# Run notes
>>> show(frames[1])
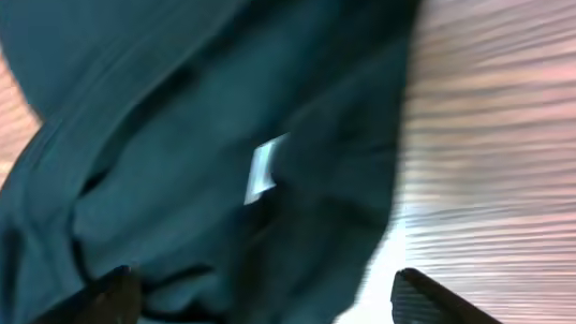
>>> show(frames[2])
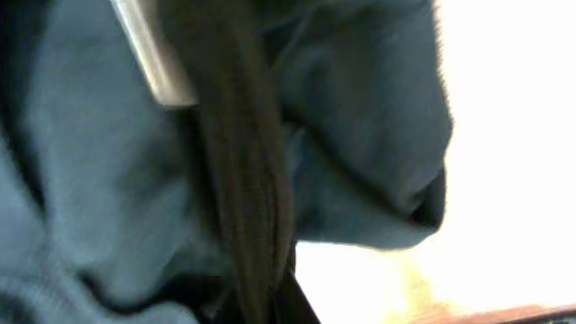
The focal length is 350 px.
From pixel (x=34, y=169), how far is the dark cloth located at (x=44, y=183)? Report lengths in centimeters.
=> 0.9 centimeters
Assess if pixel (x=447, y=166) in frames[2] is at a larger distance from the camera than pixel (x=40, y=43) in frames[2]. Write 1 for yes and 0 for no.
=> 1
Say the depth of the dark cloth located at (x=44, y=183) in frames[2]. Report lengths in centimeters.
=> 17.8 centimeters
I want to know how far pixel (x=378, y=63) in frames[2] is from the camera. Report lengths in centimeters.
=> 16.2 centimeters
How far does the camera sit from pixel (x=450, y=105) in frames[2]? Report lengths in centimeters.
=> 17.1 centimeters
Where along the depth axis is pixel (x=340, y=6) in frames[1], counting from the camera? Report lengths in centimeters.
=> 15.9 centimeters
